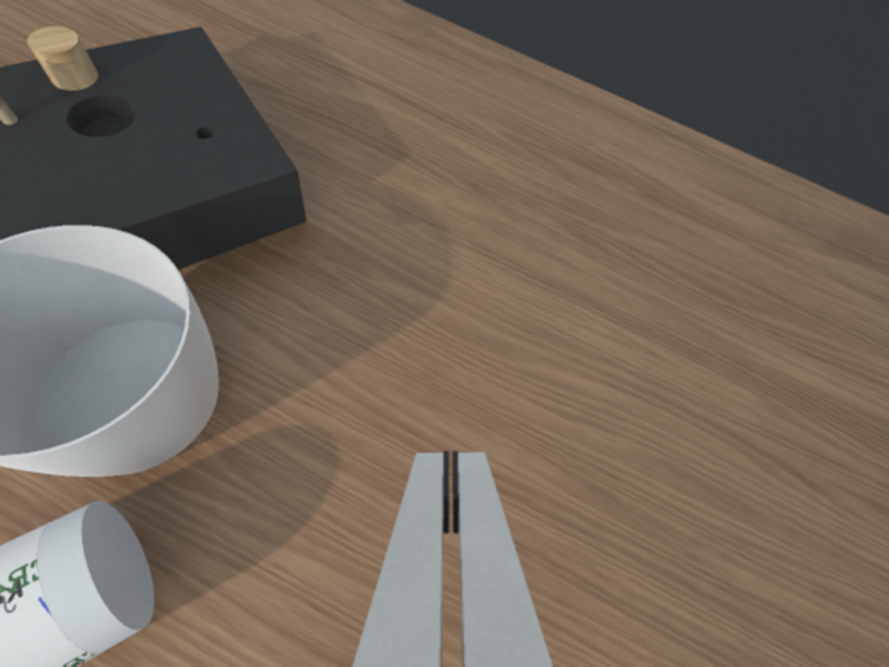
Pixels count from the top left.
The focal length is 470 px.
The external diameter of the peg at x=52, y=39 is 26 mm.
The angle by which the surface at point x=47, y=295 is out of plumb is 6°.
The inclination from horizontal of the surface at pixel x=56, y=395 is 0°.
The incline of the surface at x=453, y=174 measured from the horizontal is 0°.
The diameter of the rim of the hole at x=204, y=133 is 10 mm.
